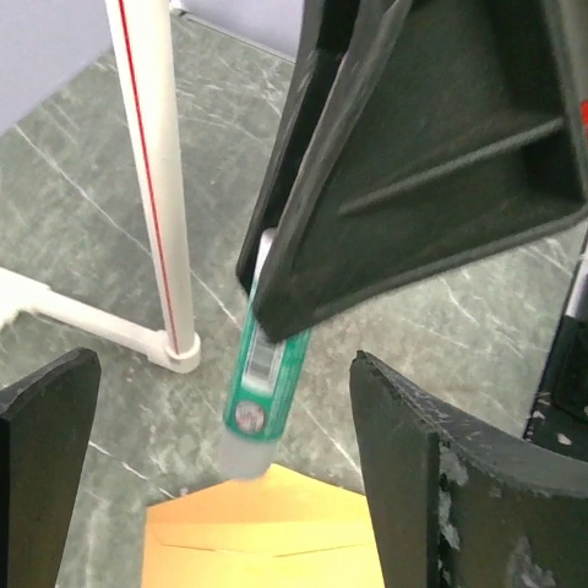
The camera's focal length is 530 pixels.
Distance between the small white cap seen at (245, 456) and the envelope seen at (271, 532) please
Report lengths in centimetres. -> 34.4 centimetres
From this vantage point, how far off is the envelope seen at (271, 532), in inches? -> 18.2 inches
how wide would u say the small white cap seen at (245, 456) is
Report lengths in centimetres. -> 1.6 centimetres
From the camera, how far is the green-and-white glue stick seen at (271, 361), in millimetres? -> 144 millimetres
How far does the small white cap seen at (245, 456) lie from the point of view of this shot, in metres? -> 0.158 metres
